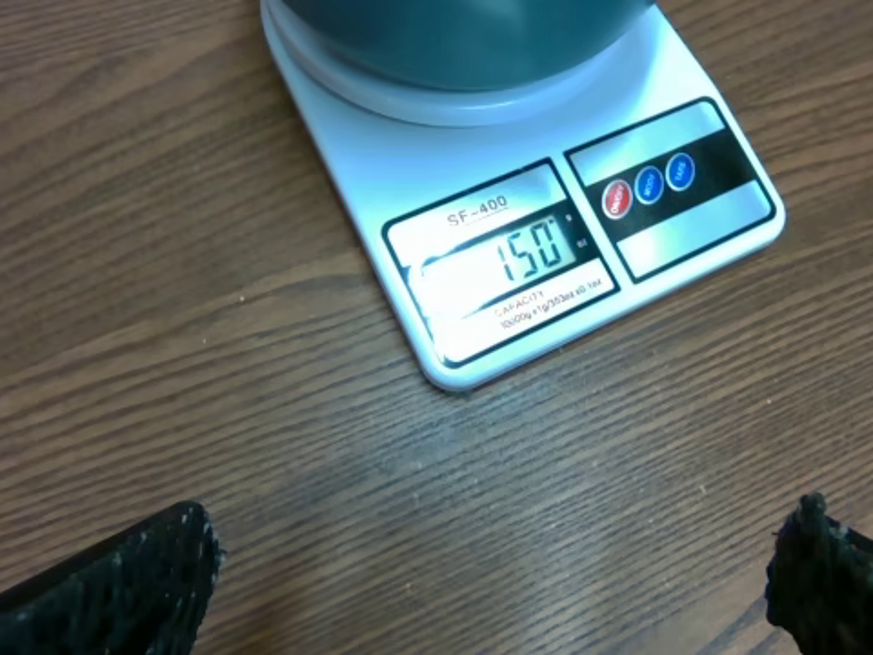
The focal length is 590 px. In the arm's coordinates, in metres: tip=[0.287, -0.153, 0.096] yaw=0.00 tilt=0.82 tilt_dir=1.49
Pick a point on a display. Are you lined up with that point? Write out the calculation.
Display: at (510, 261)
Spot straight below the gripper: (474, 543)
Offset right in the image ~ 0.010 m
Offset up in the image ~ 0.093 m
Image right, in the arm's axes = (cos(yaw), sin(yaw)) = (cos(0.00), sin(0.00)) = (1.000, 0.000)
Image up, in the arm's axes = (-sin(yaw), cos(yaw)) = (0.000, 1.000)
Move = offset right * image right + offset up * image up = 0.010 * (1.000, 0.000) + 0.093 * (0.000, 1.000) = (0.010, 0.093) m
New position = tip + move = (0.287, -0.153) + (0.010, 0.093) = (0.297, -0.060) m
Distance to move = sqrt(0.010**2 + 0.093**2) = 0.094 m
Lined up (within 0.02 m)? 0.094 >= 0.02, so no
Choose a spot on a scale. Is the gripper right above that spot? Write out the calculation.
Scale: at (553, 197)
Spot straight below the gripper: (474, 543)
Offset right in the image ~ 0.025 m
Offset up in the image ~ 0.118 m
Image right, in the arm's axes = (cos(yaw), sin(yaw)) = (cos(0.00), sin(0.00)) = (1.000, 0.000)
Image up, in the arm's axes = (-sin(yaw), cos(yaw)) = (0.000, 1.000)
Move = offset right * image right + offset up * image up = 0.025 * (1.000, 0.000) + 0.118 * (0.000, 1.000) = (0.025, 0.118) m
New position = tip + move = (0.287, -0.153) + (0.025, 0.118) = (0.312, -0.035) m
Distance to move = sqrt(0.025**2 + 0.118**2) = 0.121 m
Lined up (within 0.02 m)? 0.121 >= 0.02, so no
